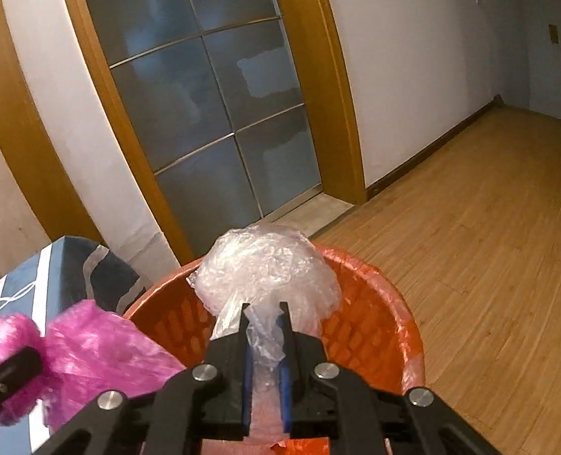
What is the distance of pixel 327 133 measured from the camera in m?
1.501

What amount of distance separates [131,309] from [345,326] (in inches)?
8.79

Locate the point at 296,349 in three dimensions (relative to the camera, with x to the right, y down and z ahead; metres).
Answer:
(0.005, 0.038, 0.090)

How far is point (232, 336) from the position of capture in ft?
0.312

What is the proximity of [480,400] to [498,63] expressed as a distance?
10.966 feet

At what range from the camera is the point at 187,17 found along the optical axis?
1.035 m

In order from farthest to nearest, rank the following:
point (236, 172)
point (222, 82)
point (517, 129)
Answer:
1. point (517, 129)
2. point (236, 172)
3. point (222, 82)

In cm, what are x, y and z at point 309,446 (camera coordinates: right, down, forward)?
(3.4, 23.0, 26.1)

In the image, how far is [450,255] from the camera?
1.185 m

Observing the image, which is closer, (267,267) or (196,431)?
(196,431)

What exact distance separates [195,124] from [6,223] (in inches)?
34.29

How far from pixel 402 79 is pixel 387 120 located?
11.41 inches

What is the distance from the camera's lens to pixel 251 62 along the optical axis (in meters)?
1.282

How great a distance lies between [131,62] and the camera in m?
0.988

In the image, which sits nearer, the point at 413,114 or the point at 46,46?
the point at 46,46

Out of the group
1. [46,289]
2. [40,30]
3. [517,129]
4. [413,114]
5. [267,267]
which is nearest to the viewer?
[267,267]

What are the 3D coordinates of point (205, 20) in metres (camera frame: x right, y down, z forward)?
(-0.312, -0.908, 1.084)

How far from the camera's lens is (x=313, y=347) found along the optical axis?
0.302 feet

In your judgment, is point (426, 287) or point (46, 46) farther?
point (426, 287)

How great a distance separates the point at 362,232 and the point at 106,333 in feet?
4.541

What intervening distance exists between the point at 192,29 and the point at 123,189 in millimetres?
763

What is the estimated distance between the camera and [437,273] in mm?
1130

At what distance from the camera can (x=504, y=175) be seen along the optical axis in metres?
1.576
